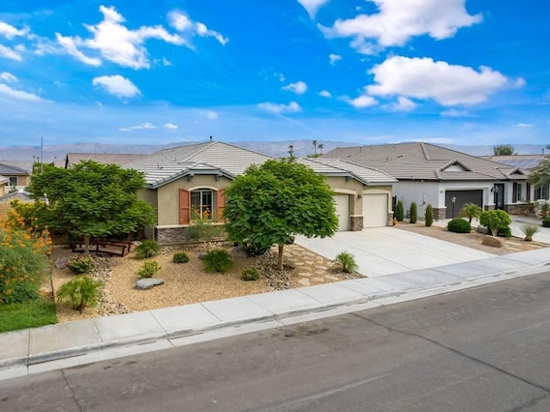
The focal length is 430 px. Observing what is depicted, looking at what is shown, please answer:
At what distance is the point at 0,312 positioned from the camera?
30.8 feet

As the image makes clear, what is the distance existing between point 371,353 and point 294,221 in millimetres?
5468

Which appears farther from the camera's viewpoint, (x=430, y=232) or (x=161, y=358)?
(x=430, y=232)

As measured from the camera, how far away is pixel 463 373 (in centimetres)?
698

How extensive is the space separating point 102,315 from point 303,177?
724 centimetres

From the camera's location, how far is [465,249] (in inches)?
740

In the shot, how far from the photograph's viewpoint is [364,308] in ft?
35.7

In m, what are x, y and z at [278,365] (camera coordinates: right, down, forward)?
(0.06, 2.74, 7.37)

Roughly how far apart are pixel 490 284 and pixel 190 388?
10.5 metres

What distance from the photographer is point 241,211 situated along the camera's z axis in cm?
1299

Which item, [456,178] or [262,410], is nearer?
[262,410]

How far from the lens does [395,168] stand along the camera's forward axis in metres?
31.9

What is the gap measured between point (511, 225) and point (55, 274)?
82.1 feet

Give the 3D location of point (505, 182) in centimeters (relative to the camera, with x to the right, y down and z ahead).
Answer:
(1696, -174, 3184)

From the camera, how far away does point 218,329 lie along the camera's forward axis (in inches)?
363

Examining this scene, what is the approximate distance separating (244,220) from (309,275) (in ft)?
9.69

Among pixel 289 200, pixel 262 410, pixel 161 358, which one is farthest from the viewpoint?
pixel 289 200

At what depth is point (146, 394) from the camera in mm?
6313

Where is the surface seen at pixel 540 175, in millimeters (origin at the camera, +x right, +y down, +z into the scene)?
(18109, -2078, 29580)

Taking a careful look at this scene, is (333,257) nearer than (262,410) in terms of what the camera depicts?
No

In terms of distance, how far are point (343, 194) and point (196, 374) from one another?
16951 millimetres

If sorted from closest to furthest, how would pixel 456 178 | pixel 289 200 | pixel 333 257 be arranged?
pixel 289 200, pixel 333 257, pixel 456 178

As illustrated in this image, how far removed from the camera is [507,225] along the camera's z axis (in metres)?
22.0
